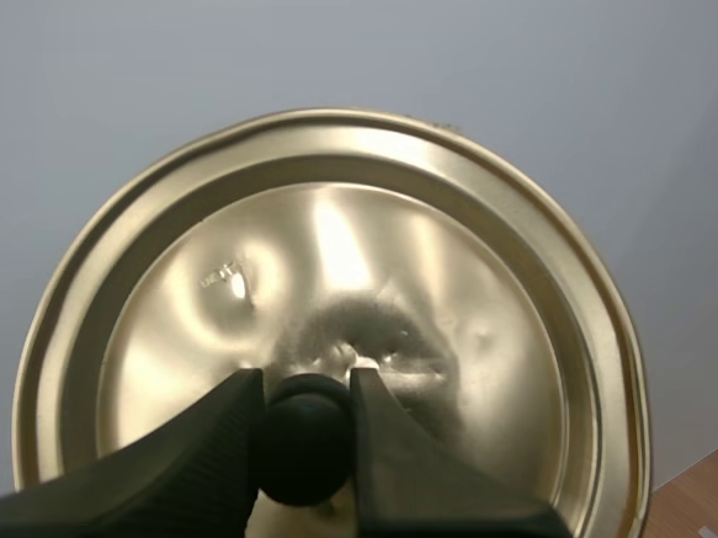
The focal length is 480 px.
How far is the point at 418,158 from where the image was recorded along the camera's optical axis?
13.2cm

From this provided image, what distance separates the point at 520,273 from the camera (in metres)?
0.134

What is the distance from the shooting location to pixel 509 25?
0.332 metres

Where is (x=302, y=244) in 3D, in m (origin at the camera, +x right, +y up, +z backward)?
(-0.017, 0.007, -0.141)

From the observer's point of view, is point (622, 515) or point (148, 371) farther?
point (148, 371)

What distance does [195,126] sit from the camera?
297 mm

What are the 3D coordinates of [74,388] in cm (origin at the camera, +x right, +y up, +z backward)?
(-8.4, -3.5, -14.0)

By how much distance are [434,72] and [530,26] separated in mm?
80

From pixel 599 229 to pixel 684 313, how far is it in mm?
165

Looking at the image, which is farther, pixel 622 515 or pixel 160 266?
pixel 160 266

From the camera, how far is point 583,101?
36.9 centimetres

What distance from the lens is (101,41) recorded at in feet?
0.888

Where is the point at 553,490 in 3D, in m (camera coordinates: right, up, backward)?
(0.053, -0.061, -0.130)

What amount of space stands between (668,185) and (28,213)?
0.495 m

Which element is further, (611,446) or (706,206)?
(706,206)

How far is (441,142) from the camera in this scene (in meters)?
0.130

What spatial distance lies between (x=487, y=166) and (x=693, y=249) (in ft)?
1.442

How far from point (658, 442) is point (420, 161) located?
58.5 cm

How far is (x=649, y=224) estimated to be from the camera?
0.431m

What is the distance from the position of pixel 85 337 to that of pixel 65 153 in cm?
19.2

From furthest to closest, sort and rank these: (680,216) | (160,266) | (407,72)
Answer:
1. (680,216)
2. (407,72)
3. (160,266)

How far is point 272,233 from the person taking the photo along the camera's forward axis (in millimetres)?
142

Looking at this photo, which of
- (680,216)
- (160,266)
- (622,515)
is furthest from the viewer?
(680,216)
